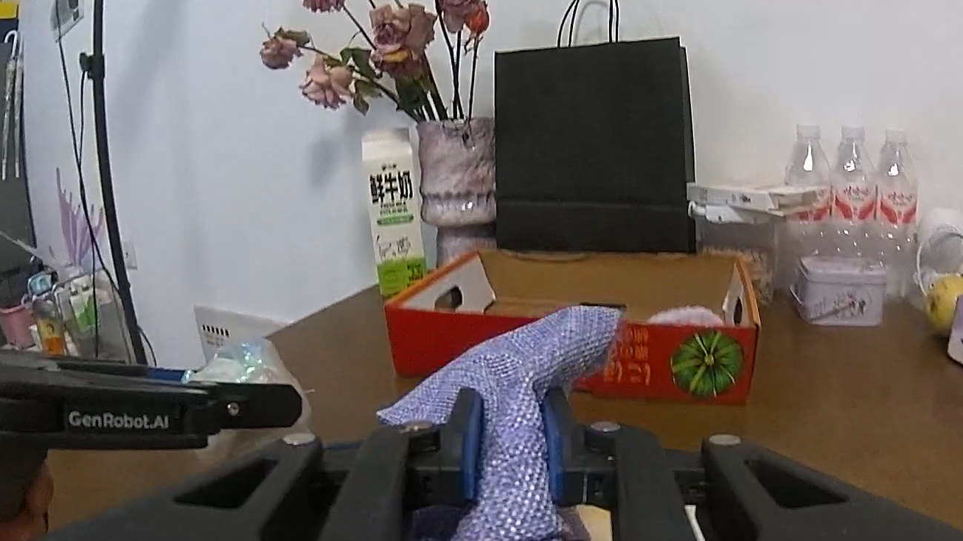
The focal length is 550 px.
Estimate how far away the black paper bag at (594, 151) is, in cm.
69.3
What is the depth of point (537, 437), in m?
0.113
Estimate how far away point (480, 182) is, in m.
0.744
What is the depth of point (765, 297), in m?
0.628
